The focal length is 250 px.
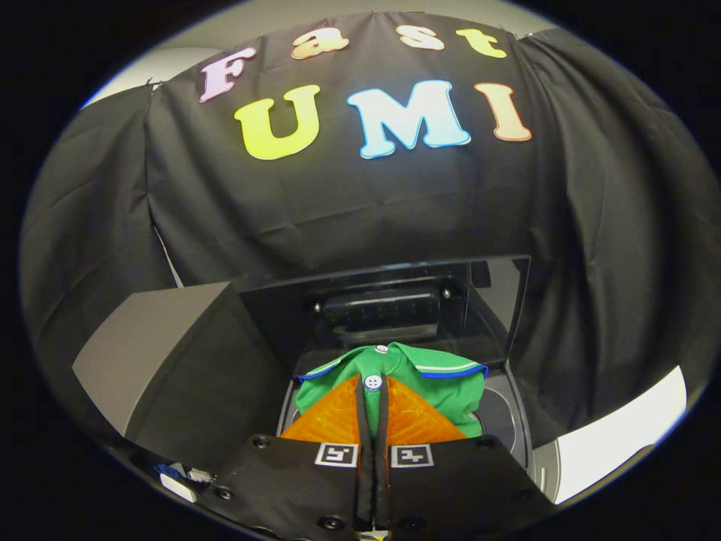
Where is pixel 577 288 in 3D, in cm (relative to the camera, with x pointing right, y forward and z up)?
(74.6, 59.9, -6.2)

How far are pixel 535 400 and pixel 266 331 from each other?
108.7 centimetres

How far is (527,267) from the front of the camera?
0.238m

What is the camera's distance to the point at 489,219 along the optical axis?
732 mm

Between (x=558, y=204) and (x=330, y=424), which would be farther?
(x=558, y=204)

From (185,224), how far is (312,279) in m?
0.832

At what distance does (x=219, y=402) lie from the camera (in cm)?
23.1

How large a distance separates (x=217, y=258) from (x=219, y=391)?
77.8 centimetres

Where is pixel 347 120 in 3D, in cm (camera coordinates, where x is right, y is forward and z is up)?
(-5.4, 65.6, 55.7)

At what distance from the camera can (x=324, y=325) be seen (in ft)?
0.999

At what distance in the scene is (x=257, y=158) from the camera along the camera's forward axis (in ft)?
2.353

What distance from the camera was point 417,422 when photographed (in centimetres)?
8.2

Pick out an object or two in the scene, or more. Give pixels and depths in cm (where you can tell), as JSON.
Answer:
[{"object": "grey slanted panel", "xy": [149, 353]}, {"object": "square black-and-white marker", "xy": [337, 454], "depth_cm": 5.6}, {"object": "washing machine", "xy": [516, 421], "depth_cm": 22.8}]

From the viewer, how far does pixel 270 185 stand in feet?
2.506

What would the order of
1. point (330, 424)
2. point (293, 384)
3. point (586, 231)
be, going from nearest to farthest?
point (330, 424) < point (293, 384) < point (586, 231)

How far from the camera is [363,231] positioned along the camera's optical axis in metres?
0.805

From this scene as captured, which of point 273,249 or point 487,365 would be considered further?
point 273,249

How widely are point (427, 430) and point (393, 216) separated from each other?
75.0 cm
